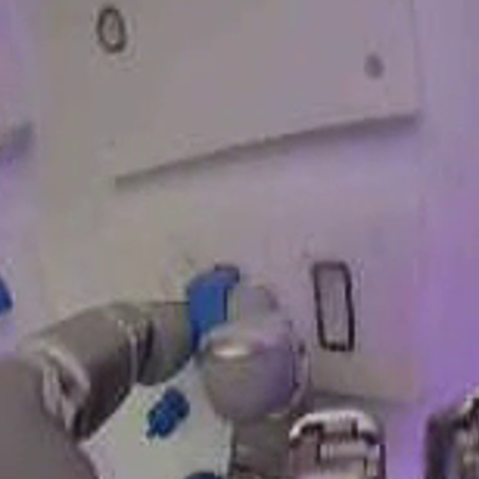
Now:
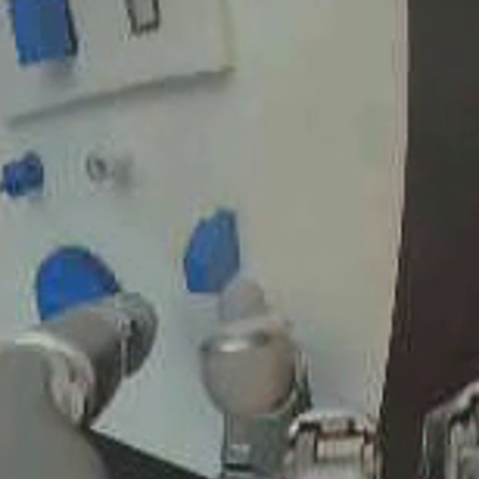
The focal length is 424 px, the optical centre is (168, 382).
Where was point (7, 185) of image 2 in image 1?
[157, 428]
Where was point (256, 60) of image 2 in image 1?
[443, 385]
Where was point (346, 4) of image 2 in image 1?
out of view
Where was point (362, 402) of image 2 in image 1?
out of view
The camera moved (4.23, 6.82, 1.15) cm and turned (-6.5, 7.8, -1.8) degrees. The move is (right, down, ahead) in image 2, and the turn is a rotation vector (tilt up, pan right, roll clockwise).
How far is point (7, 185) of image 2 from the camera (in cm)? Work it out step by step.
Same point in image 1: (157, 428)
Lens distortion: too large to triangulate
Depth ≈ 17.9 cm
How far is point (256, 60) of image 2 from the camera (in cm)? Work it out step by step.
Same point in image 1: (443, 385)
Lens distortion: too large to triangulate
Depth ≈ 11.3 cm
